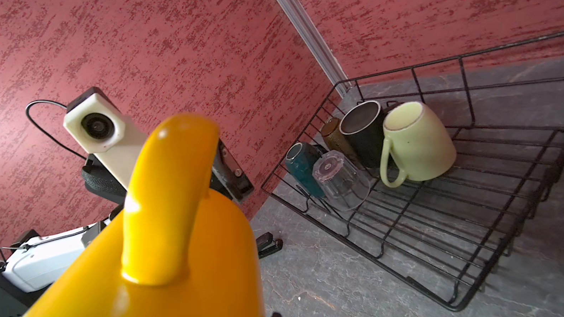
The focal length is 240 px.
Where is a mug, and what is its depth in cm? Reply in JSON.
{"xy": [419, 145], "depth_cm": 36.3}
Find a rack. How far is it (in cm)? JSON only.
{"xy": [516, 102], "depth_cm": 38.8}
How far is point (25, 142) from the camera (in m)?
0.579
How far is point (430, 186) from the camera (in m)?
0.413
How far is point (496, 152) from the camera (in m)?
0.369
